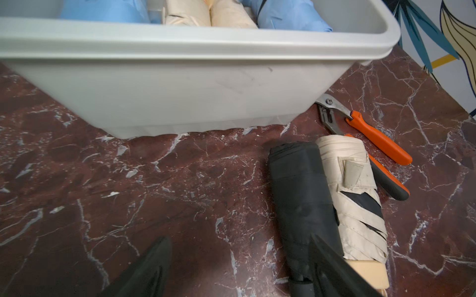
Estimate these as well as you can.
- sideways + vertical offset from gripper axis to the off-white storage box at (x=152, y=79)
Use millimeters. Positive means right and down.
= [-59, -75]
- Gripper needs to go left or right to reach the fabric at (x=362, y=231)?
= right
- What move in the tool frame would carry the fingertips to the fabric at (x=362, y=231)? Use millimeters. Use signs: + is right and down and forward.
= [137, 71, 61]
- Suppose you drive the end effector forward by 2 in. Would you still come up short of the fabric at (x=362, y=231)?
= yep
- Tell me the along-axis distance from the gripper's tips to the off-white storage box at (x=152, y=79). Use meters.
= 0.061
